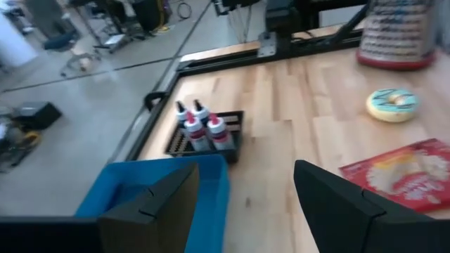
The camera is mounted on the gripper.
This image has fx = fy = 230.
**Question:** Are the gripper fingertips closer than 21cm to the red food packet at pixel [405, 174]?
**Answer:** No

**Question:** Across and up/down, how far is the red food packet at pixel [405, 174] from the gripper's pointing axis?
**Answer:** Right 25.3cm, down 12.2cm

